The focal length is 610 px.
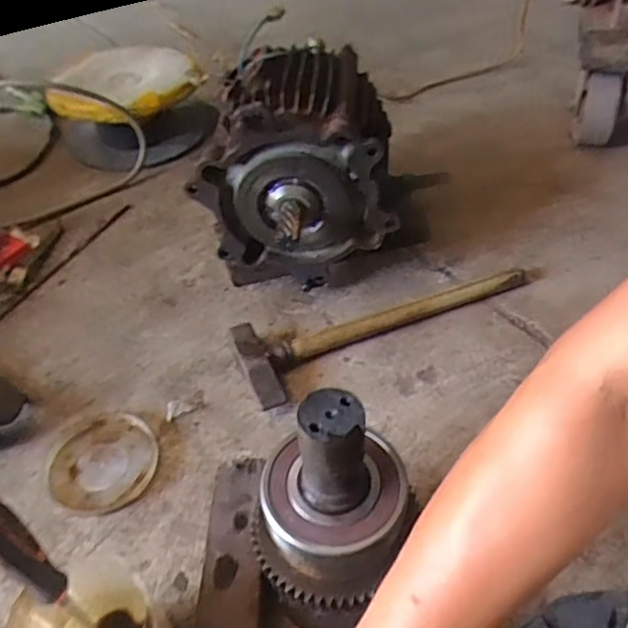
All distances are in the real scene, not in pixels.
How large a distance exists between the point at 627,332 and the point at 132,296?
690 millimetres

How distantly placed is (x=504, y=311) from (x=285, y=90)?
38.8 cm

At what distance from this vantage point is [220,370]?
748 mm

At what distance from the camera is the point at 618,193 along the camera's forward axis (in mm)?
941

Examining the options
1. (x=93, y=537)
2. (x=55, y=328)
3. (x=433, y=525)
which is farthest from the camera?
(x=55, y=328)

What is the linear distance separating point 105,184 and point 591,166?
80.4 cm

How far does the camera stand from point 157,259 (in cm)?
91.0

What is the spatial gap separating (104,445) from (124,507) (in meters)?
0.084

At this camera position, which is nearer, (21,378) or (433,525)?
(433,525)

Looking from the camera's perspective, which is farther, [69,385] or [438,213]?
[438,213]

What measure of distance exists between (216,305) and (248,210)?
149 millimetres

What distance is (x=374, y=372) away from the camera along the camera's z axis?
28.88 inches

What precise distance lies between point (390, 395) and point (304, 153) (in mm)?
290

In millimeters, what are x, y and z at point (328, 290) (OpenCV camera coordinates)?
(20, -31, 820)

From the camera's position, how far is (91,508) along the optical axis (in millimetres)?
626

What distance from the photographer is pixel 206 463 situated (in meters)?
0.654

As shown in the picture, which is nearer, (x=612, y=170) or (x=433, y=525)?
(x=433, y=525)

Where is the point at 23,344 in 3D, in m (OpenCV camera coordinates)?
(-0.379, 0.040, 0.801)

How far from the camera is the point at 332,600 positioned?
0.449 meters

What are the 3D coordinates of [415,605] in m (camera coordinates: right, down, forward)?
(0.055, 0.157, 0.331)

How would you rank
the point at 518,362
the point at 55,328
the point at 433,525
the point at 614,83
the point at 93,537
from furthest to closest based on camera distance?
1. the point at 614,83
2. the point at 55,328
3. the point at 518,362
4. the point at 93,537
5. the point at 433,525

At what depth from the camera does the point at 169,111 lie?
1.038 metres

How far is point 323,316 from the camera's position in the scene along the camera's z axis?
0.815 meters
